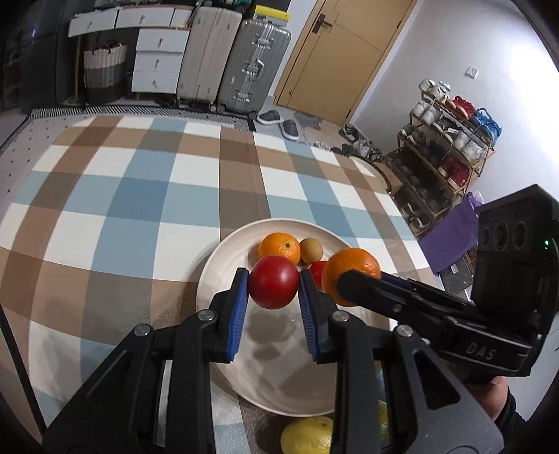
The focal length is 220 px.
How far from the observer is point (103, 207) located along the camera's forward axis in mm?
184

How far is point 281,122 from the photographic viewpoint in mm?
1605

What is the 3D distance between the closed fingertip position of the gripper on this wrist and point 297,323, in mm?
86

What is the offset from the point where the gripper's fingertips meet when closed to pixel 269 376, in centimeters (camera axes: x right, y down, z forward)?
(-0.2, 9.4, 1.2)

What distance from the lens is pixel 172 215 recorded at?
21.6 centimetres

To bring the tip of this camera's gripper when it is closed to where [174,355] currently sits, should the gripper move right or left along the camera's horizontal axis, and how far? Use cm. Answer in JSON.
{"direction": "left", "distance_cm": 3.3}

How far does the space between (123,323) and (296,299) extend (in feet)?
0.53

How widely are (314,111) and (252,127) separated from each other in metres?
1.08

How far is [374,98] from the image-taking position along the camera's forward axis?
1958 mm

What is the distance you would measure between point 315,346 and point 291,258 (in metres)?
0.13

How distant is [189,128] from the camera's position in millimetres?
339

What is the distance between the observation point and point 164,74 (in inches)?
42.47

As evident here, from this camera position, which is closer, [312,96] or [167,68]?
[167,68]

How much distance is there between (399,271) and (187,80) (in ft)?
5.13

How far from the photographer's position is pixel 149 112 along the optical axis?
1.14 metres

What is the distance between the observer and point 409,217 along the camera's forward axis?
135.0 cm

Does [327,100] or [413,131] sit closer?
[413,131]

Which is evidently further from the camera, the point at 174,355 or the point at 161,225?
the point at 161,225

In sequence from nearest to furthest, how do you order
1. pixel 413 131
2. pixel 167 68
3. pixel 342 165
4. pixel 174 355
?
pixel 174 355 → pixel 342 165 → pixel 167 68 → pixel 413 131

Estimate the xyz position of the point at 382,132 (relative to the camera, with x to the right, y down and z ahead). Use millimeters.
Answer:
(1133, -904, 1900)

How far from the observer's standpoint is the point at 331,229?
296 mm

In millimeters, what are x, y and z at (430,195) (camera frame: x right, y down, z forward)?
(1105, -167, 1208)

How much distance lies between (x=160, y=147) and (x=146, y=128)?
2.61 inches

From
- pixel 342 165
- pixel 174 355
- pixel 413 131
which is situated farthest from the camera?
pixel 413 131

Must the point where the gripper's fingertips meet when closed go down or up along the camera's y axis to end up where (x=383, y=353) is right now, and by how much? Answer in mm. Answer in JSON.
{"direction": "down", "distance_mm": 17}

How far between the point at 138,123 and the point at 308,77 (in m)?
2.02

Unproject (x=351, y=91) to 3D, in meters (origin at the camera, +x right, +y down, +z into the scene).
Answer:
(0.874, -1.418, 1.974)
